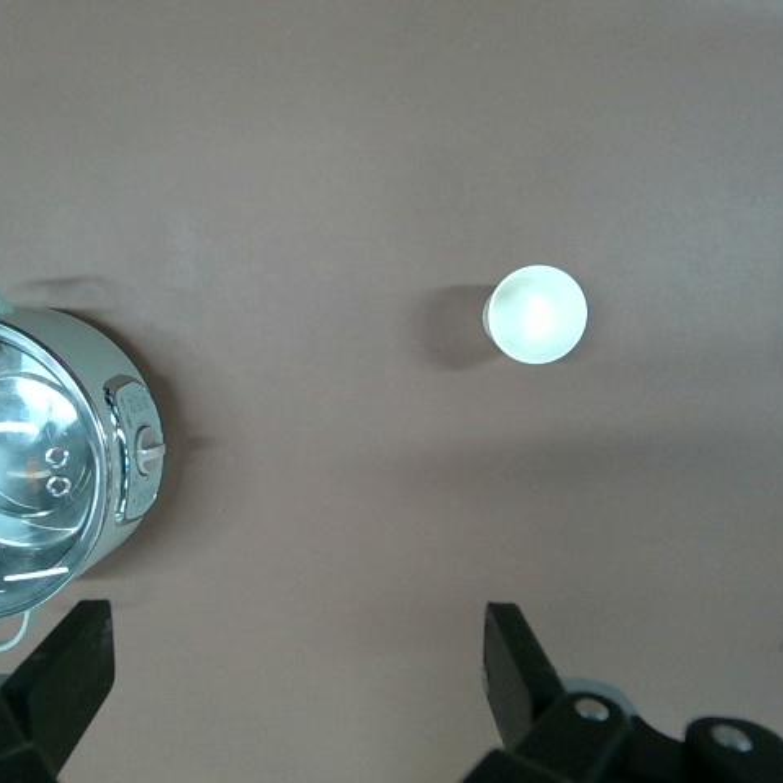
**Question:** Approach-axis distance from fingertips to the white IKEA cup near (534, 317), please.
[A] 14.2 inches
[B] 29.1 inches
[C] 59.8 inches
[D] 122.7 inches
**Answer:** A

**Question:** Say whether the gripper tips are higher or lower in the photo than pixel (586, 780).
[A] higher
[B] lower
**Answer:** A

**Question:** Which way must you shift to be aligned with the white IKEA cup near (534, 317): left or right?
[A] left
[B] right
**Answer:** B

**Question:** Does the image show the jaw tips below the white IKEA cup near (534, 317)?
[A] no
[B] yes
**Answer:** B

